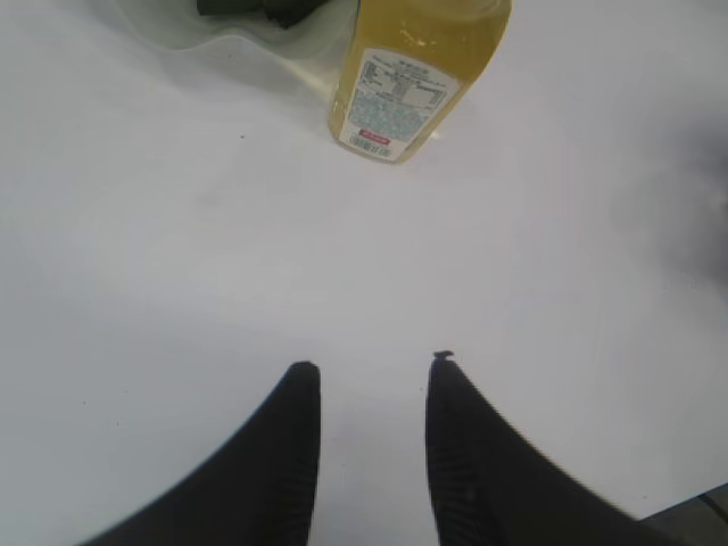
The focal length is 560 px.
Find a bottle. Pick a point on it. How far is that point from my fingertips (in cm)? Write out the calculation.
Where the fingertips would meet: at (375, 402), depth ≈ 12.0 cm
Bottle: at (418, 51), depth ≈ 22.2 cm
Ahead = object depth - fingertip depth = 22.2 - 12.0 = 10.2 cm
Right of the fingertips ≈ 1.9 cm
Down from the fingertips ≈ -11.2 cm
Straight-line distance = √(ahead² + right² + down²) = √(10.2² + 1.9² + (-11.2)²) = 15.3 cm
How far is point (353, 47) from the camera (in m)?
0.240
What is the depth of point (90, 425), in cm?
30.1
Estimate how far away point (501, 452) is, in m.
0.082
